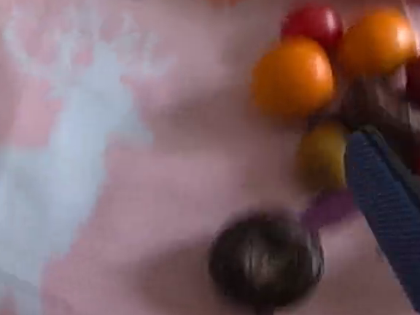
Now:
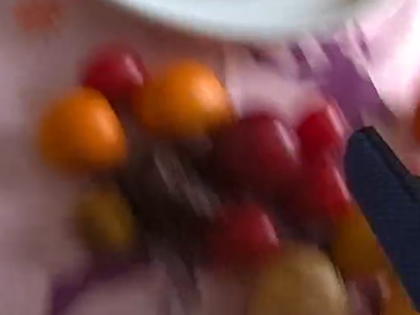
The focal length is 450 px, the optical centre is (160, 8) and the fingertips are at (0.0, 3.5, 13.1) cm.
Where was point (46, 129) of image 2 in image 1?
[259, 82]
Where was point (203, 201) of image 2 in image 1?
out of view
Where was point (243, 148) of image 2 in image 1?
out of view
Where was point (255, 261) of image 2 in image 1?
out of view
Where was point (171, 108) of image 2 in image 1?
[375, 47]
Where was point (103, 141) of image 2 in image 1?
[320, 81]
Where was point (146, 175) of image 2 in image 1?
[370, 104]
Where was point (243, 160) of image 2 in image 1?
out of view
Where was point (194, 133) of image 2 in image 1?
[396, 69]
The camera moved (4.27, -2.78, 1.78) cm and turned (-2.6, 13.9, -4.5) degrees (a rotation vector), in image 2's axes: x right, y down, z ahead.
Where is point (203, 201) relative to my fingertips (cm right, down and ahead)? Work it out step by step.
Match in image 1: out of view, so can't triangulate
Depth ~ 15.9 cm
Right of the camera ~ 1.6 cm
Down from the camera ~ 7.3 cm
Offset = (right, down, depth) - fingertips = (1.6, 7.3, 15.9) - (0.0, 3.5, 13.1) = (1.6, 3.8, 2.8) cm
If I closed now, would that point be between the fingertips? no
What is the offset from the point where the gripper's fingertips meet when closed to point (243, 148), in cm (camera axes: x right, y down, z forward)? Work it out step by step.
Match in image 1: out of view, so can't triangulate
Depth ~ 17.0 cm
Right of the camera ~ 3.3 cm
Down from the camera ~ 5.5 cm
Offset = (right, down, depth) - fingertips = (3.3, 5.5, 17.0) - (0.0, 3.5, 13.1) = (3.3, 2.0, 3.9) cm
If I closed now, would that point be between the fingertips? no
